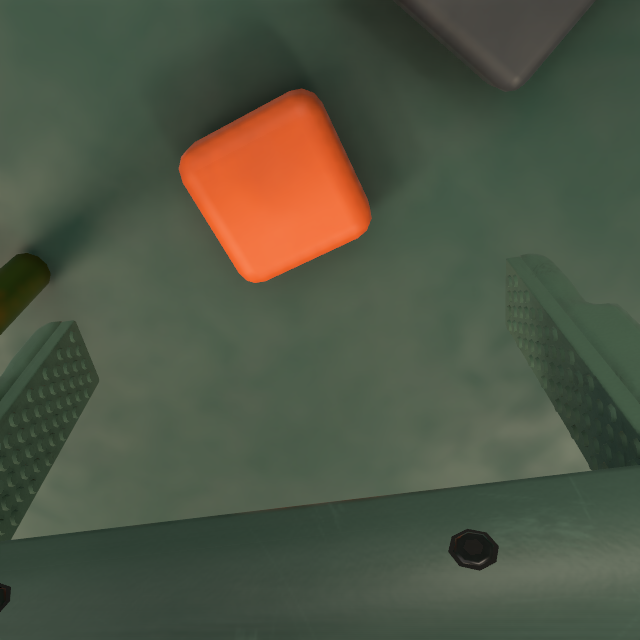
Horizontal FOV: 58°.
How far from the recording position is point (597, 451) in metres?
0.10

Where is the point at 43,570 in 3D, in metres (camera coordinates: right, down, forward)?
(-0.030, 0.027, 0.063)

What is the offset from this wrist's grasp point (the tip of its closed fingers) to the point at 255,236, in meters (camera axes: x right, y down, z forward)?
(-0.014, -0.028, 0.041)

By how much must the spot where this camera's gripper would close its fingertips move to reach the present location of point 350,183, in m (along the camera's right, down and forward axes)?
(0.017, -0.045, 0.035)

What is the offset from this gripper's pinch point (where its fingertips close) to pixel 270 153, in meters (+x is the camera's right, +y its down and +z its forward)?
(-0.008, -0.052, 0.028)

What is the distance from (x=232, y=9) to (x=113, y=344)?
0.449 feet

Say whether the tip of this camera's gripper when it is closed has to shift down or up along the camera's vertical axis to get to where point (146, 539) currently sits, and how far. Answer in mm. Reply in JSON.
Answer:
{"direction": "down", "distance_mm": 24}

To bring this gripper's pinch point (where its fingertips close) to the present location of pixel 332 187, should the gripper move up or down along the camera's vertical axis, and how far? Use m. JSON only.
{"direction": "up", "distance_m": 0.043}

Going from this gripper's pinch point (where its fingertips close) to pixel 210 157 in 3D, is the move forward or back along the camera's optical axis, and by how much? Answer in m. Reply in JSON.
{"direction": "forward", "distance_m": 0.029}

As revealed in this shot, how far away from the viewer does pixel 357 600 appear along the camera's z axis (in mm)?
54

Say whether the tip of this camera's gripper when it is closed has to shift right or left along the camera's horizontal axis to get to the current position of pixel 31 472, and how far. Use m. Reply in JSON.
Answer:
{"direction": "left", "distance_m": 0.054}

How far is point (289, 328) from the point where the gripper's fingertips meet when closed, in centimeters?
8.7

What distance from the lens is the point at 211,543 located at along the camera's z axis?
0.06m

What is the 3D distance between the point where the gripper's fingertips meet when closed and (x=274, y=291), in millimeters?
80

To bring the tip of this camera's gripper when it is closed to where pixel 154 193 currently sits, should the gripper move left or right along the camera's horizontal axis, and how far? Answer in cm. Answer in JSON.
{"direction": "left", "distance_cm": 5.3}

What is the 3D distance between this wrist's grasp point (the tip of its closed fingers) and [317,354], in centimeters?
9.4

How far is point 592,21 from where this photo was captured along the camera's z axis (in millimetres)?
186

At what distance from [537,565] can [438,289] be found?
0.18 meters

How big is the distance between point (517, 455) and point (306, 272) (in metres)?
0.14

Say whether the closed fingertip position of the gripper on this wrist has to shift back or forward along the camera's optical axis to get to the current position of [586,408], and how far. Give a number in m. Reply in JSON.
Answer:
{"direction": "back", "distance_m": 0.050}
